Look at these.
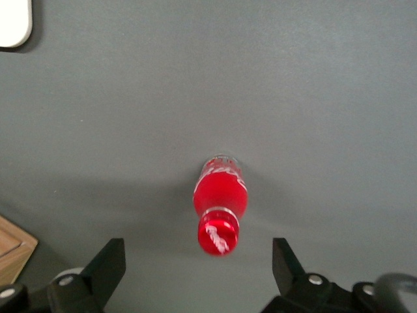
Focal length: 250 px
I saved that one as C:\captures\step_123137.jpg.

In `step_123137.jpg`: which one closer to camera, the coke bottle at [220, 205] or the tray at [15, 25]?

the coke bottle

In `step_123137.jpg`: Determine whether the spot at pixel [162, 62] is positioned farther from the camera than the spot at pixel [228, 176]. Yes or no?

yes

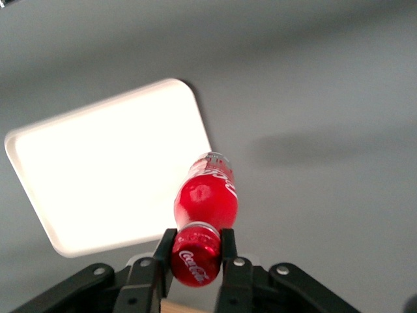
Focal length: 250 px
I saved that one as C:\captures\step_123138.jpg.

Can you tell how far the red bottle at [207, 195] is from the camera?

18.1 cm

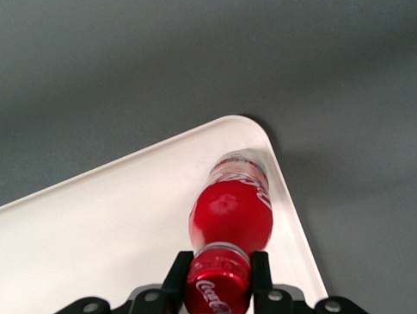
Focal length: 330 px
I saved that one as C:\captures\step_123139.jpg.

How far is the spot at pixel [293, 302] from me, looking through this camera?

10.4 cm

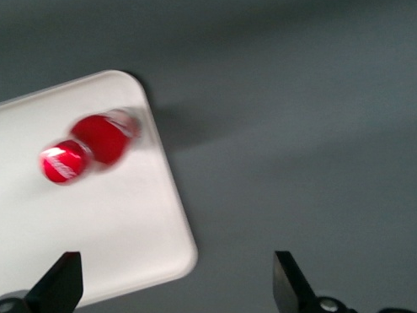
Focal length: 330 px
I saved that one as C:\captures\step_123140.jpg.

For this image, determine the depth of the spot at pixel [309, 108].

39.2 cm

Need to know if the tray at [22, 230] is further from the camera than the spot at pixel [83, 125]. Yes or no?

yes

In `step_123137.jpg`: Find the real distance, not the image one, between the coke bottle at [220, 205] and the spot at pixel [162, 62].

21.5 cm

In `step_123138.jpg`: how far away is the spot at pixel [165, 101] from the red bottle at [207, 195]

27.1 cm

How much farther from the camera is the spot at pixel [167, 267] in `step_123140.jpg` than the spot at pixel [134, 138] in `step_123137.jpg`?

7.7 cm

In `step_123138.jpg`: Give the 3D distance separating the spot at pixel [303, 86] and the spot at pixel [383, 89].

12.0 cm

